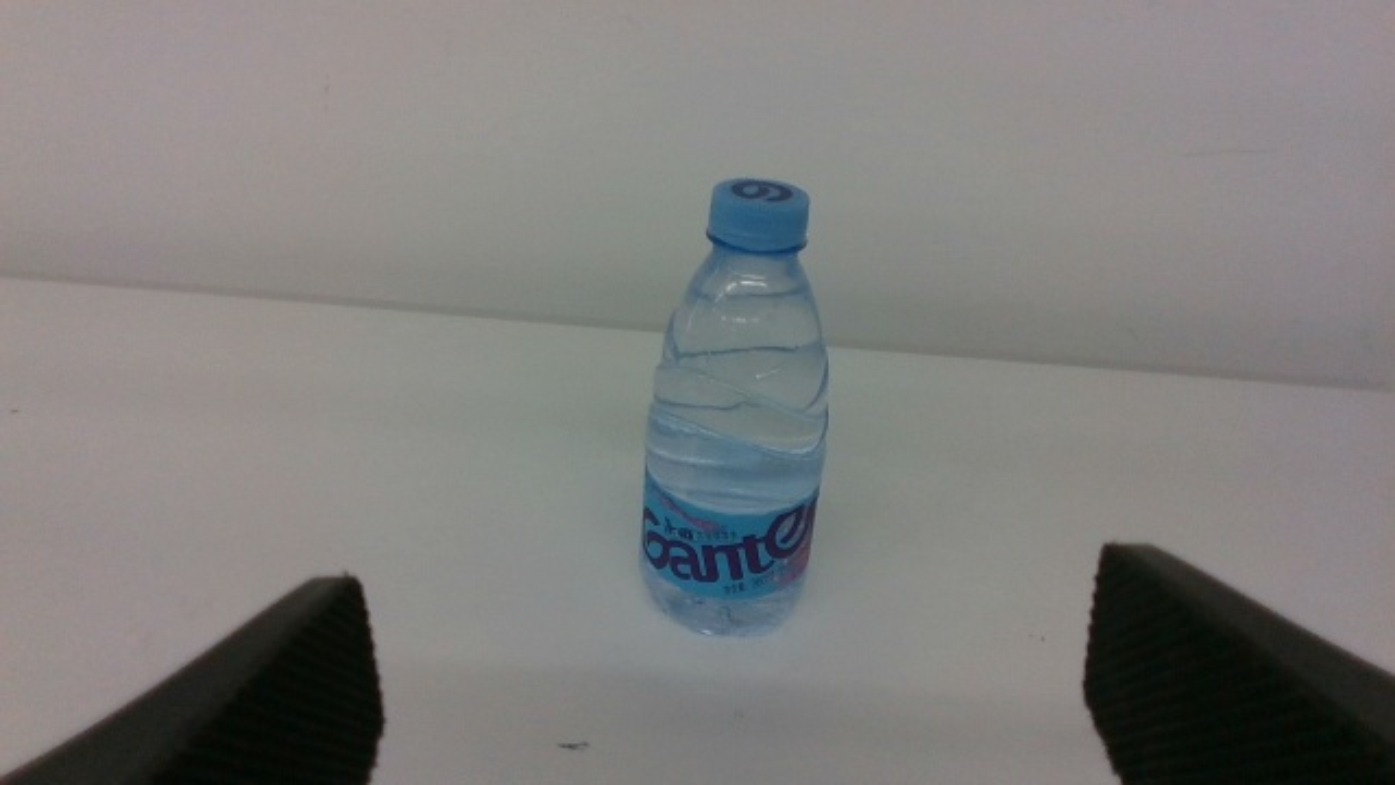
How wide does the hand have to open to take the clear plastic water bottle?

I'd put it at 5.9 cm.

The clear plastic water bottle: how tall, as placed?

I'd say 17.3 cm.

